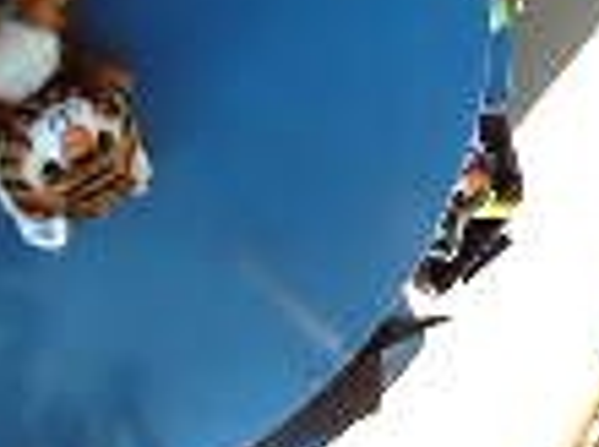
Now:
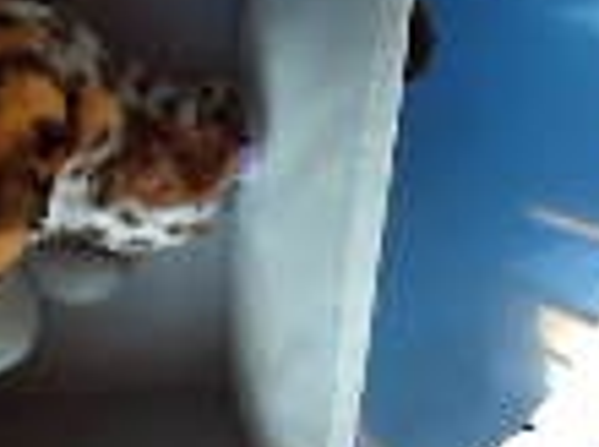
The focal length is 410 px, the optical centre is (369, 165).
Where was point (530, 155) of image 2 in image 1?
out of view
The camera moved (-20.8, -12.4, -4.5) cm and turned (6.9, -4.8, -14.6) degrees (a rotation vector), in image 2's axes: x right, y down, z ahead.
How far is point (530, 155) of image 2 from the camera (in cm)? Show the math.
Same point in image 1: out of view, so can't triangulate
Depth: about 38.7 cm
